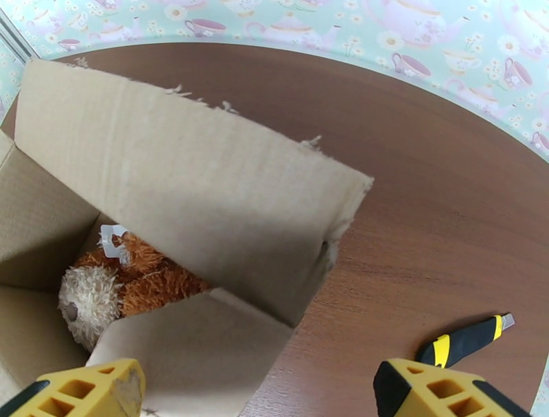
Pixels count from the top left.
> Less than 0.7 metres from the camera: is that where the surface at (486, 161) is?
yes
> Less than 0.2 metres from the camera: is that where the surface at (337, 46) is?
no
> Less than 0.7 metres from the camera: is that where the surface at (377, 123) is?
yes
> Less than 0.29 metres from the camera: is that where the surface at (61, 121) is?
yes
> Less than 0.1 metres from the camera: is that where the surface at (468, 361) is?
no
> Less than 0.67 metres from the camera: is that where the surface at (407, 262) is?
yes
